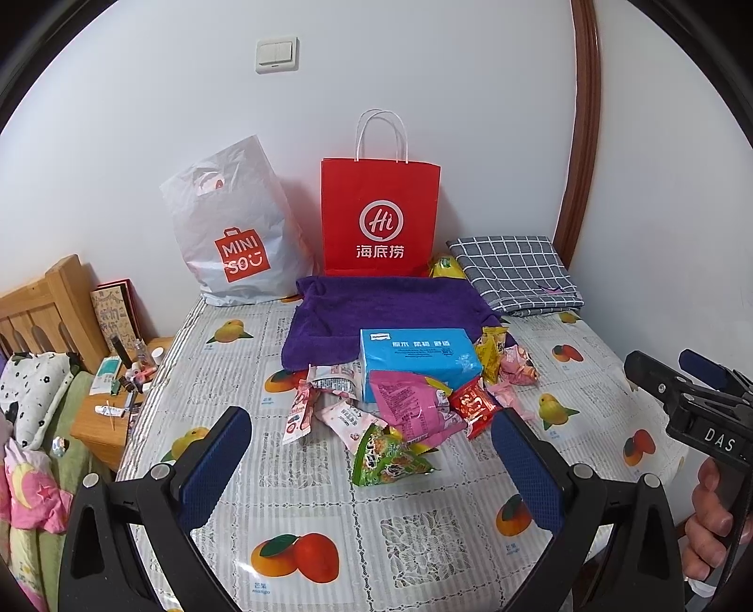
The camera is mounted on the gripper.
**Question:** Is the purple towel seen at (386, 310) down or up from the green packet seen at (386, 456) as it appears in the image?
**Answer:** up

**Question:** The white Miniso bag seen at (233, 240) is where the red paper bag seen at (380, 218) has to end up. Which way does it move, left or right?
**Answer:** left

**Question:** Work out the camera-relative left/right, up/down and forward/back move that takes the white Miniso bag seen at (233, 240) to the spot where the blue tissue box seen at (417, 355) is. Answer in millimeters. Count left and up and forward as positive.
**Answer:** -307, -193, -105

**Question:** The white Miniso bag seen at (233, 240) stays where it is. Does the green packet seen at (386, 456) need to be moved left or right to reach it?
**Answer:** left

**Question:** answer left or right: which way must the folded checked cloth seen at (515, 273) move to be horizontally centred in the image?
**Answer:** left

**Question:** Left or right: which way does the red packet seen at (473, 407) travel to reach the white Miniso bag seen at (233, 240) in this shot?
**Answer:** left

**Question:** The purple towel seen at (386, 310) stays where it is. Does the folded checked cloth seen at (515, 273) need to be moved left or right to reach it?
**Answer:** left

**Question:** Given the location of the large pink bag seen at (414, 409), what camera-frame translation (left/right, up/down, forward/back) would bring the white Miniso bag seen at (233, 240) to it? Answer in millimeters. Positive means left and up and forward.
**Answer:** -297, -248, -161

